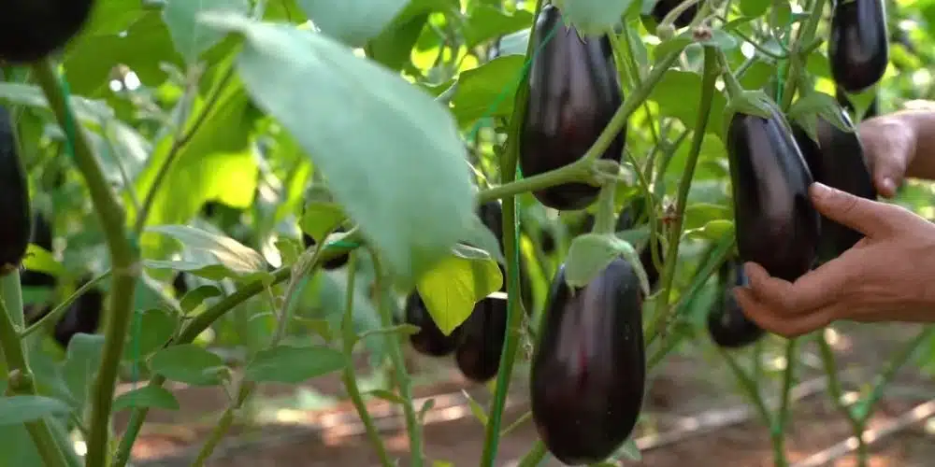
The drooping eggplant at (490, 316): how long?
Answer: Roughly 18.6 centimeters.
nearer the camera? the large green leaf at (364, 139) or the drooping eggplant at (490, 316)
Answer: The large green leaf.
